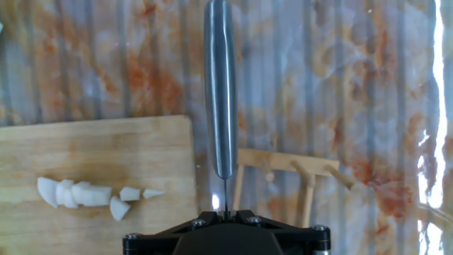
The true width of the white radish at (120,206) is 2.2 cm.
In camera coordinates, the white radish at (120,206) has a depth of 40.8 cm.
Of the cutting board and the grey handle at (219,35), the more remote from the camera is the cutting board.
